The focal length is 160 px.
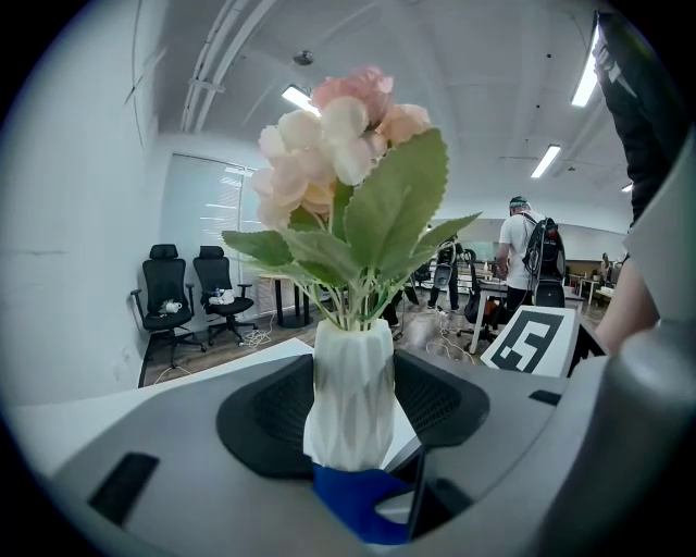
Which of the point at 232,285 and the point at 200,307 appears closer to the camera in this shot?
the point at 200,307

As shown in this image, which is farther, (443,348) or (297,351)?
(443,348)

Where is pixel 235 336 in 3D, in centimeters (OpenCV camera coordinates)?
(-142.8, 78.1, 174.4)

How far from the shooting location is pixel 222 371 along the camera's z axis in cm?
27.1

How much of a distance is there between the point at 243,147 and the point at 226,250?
5.351 ft

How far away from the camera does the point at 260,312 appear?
2516 mm

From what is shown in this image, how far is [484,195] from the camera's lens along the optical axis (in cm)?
329.0

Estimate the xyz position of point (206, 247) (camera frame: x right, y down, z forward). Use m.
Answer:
(-1.812, -0.339, 1.676)

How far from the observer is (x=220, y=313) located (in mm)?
1510

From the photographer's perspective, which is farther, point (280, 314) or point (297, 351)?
point (280, 314)

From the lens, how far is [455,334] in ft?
6.422

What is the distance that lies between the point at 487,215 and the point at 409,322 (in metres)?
3.579

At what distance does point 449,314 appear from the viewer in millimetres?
2688

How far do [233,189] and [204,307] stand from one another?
1673 mm

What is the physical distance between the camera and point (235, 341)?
1.652 m

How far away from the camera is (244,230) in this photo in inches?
85.87

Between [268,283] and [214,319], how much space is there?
3.289 feet
